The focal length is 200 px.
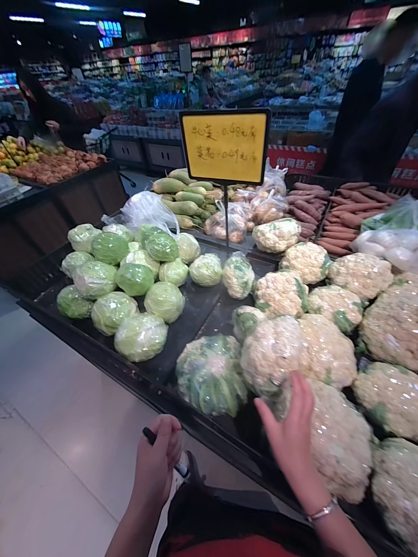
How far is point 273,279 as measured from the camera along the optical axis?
2.527 ft

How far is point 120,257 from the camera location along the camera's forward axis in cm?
89.3

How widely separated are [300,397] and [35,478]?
202.8 centimetres

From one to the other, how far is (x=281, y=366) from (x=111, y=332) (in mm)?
602

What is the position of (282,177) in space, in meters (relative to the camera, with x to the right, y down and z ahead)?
(0.473, -0.649, 1.307)

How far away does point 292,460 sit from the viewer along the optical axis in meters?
0.33

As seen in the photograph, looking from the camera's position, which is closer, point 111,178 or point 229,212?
point 229,212

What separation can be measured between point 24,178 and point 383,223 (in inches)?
111.10

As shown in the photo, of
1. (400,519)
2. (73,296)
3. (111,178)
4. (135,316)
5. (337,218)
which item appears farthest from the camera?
(111,178)

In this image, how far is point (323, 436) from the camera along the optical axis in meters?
0.43

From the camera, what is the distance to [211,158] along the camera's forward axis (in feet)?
2.38

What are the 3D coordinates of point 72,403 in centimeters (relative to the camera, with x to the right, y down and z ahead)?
(-108.0, 98.9, 160.5)

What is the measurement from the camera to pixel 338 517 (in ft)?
0.99

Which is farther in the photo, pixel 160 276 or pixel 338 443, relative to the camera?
pixel 160 276

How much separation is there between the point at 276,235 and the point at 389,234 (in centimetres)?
42.6

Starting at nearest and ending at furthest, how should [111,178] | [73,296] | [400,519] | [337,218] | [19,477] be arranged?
1. [400,519]
2. [73,296]
3. [337,218]
4. [19,477]
5. [111,178]

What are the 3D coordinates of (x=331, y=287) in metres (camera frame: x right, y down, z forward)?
(0.468, 0.033, 0.772)

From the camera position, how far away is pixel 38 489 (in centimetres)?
136.3

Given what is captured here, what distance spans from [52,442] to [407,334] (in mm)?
2204

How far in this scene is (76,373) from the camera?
166.2cm

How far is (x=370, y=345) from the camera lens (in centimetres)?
65.3

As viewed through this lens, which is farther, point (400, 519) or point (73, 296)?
point (73, 296)

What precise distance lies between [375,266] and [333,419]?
574mm
